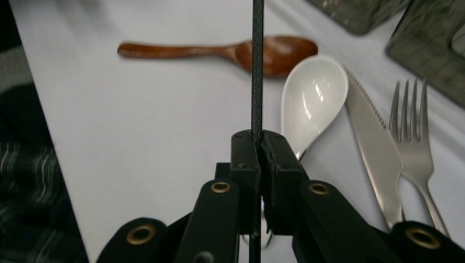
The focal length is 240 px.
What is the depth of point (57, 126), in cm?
20.8
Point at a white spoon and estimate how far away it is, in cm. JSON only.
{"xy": [317, 84], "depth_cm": 16.4}
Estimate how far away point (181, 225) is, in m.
0.064
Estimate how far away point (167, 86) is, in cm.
20.7
